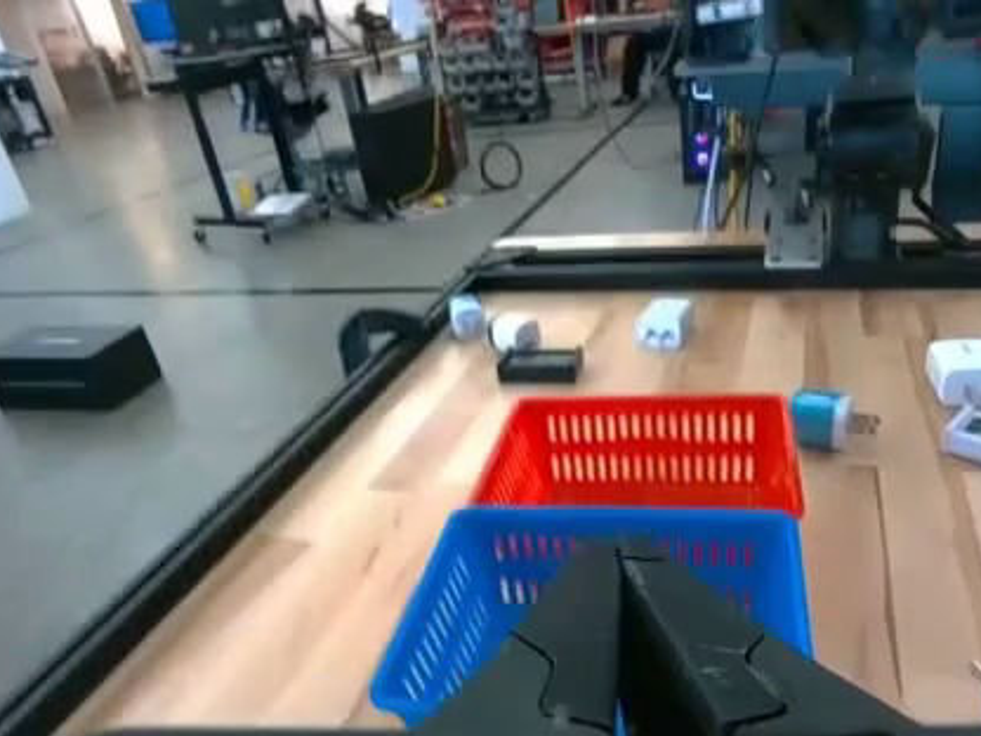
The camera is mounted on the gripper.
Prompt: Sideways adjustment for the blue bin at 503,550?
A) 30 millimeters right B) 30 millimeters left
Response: B)

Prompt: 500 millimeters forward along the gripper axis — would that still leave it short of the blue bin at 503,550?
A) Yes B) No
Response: B)

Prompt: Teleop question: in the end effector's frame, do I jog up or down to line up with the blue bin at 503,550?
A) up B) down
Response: B)

